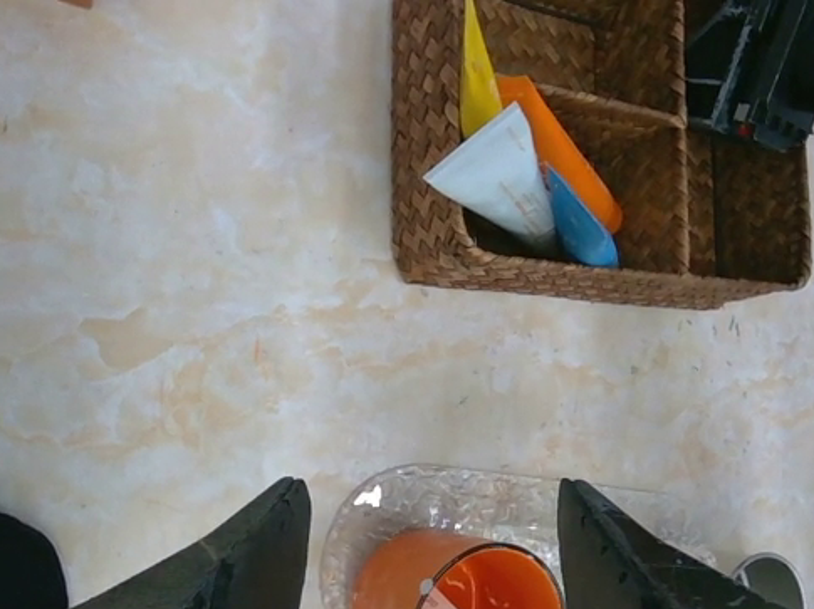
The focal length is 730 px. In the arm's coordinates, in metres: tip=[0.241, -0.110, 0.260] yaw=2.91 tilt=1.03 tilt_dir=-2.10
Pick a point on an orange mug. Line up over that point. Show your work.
Orange mug: pixel (490, 577)
Going straight down, the gripper lands at: (219, 479)
Error right in the image ≈ 0.141 m
Error up in the image ≈ -0.054 m
Image right, in the arm's axes = (cos(yaw), sin(yaw)) = (cos(2.91), sin(2.91)) = (-0.973, 0.230)
Image up, in the arm's axes = (-sin(yaw), cos(yaw)) = (-0.230, -0.973)
Move = error right × image right + error up × image up = 0.141 × (-0.973, 0.230) + (-0.054) × (-0.230, -0.973) = (-0.125, 0.085) m
New position = tip + move = (0.241, -0.110) + (-0.125, 0.085) = (0.116, -0.025) m
Length of the move = √((-0.125)² + 0.085²) = 0.151 m
Already lined up (within 0.02 m)? 0.151 ≥ 0.02, so no
